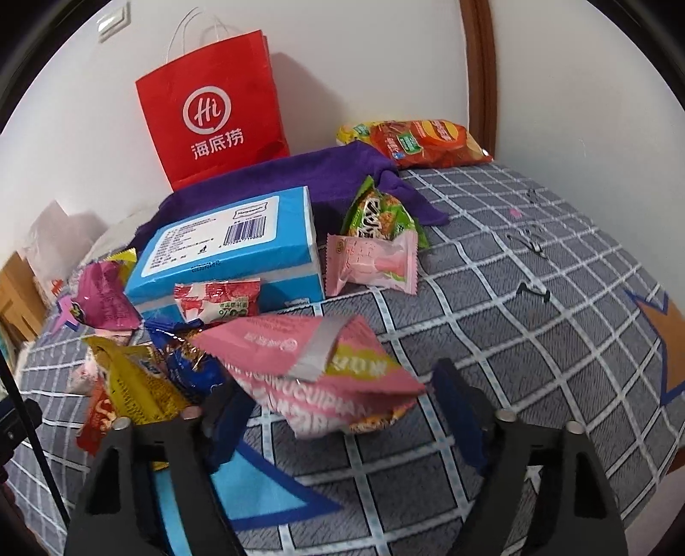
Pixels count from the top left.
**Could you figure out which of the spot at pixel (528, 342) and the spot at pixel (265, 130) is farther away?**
The spot at pixel (265, 130)

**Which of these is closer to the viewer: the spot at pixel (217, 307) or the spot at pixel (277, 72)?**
The spot at pixel (217, 307)

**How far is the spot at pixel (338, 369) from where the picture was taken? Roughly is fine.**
3 inches

